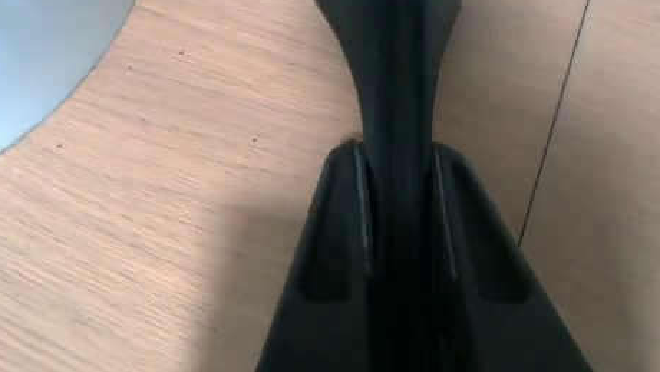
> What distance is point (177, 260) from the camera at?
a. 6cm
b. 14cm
b
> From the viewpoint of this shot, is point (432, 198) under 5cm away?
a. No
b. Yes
a
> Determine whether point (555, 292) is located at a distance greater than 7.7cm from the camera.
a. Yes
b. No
a
